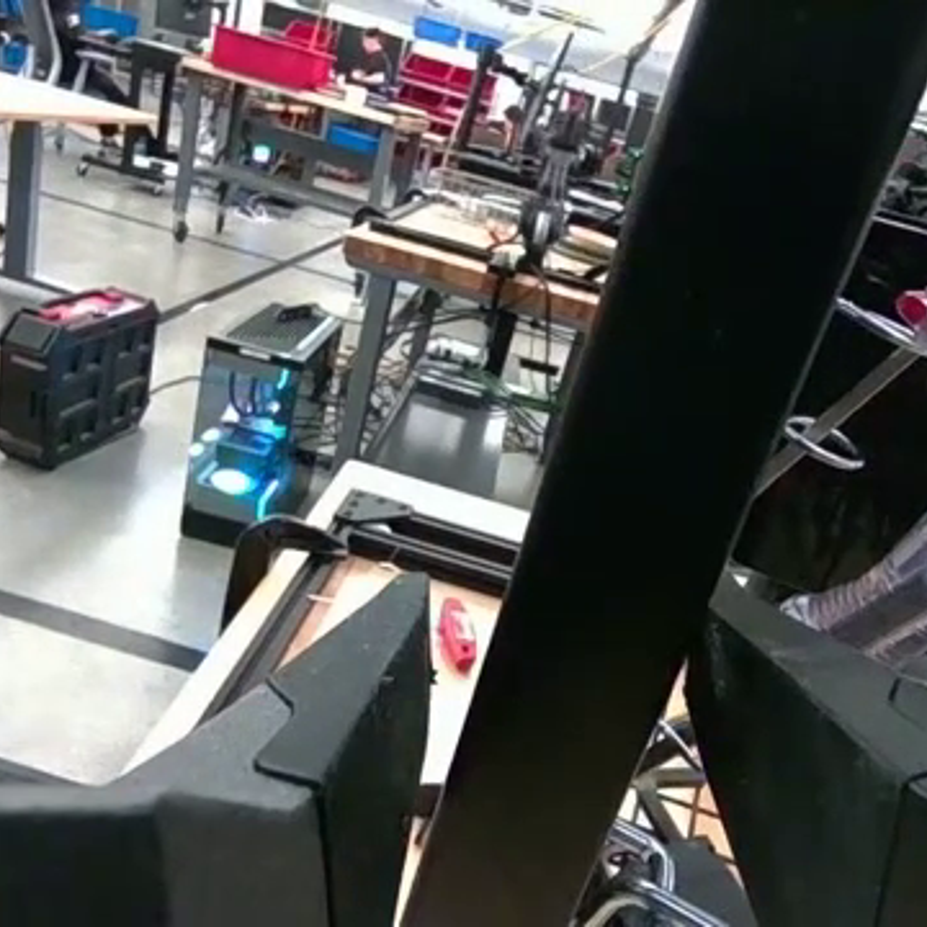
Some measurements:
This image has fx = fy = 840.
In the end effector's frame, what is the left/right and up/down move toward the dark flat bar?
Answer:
Needs 10 mm to the right and 32 mm up to point at the dark flat bar.
